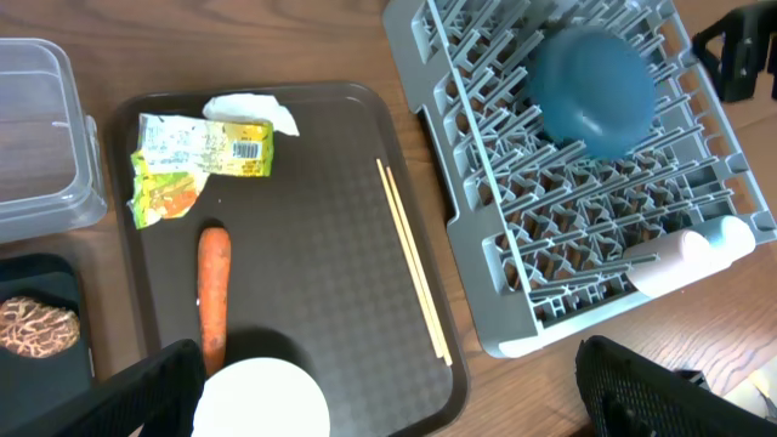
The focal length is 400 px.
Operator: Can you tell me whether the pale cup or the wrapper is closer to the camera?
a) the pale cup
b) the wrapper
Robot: b
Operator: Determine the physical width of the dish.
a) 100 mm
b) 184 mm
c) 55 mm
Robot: b
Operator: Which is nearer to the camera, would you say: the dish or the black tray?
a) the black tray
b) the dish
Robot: a
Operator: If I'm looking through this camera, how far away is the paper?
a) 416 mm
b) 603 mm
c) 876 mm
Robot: a
